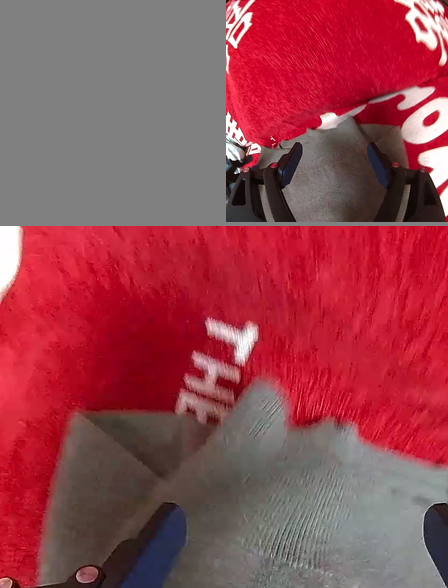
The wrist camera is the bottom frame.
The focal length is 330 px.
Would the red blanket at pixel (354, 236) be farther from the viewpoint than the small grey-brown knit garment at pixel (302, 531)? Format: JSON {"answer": false}
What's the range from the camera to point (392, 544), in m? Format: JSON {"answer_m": 0.183}
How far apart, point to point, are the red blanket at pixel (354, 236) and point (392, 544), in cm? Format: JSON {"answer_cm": 18.5}
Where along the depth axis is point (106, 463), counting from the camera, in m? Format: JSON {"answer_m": 0.146}
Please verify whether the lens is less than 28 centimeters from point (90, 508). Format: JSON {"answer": true}
